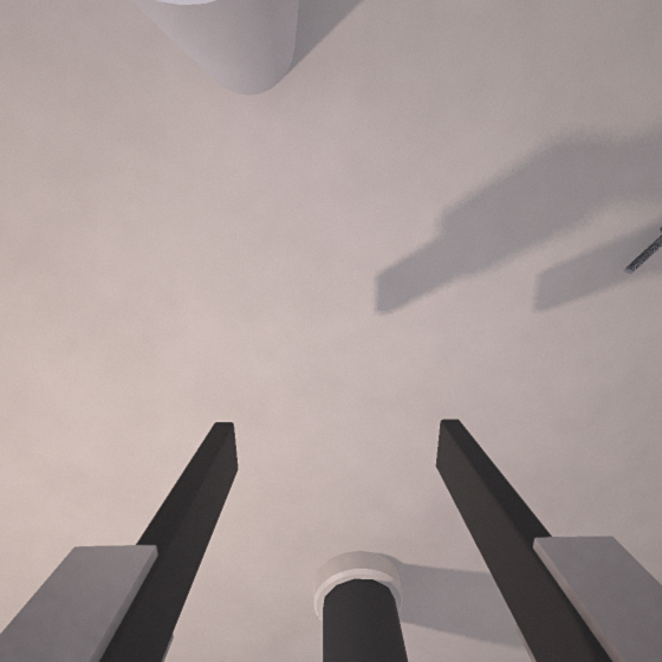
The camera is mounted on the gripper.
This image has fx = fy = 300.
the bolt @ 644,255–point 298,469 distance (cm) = 32.0
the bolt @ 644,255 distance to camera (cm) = 21.9
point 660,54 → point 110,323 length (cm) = 41.6
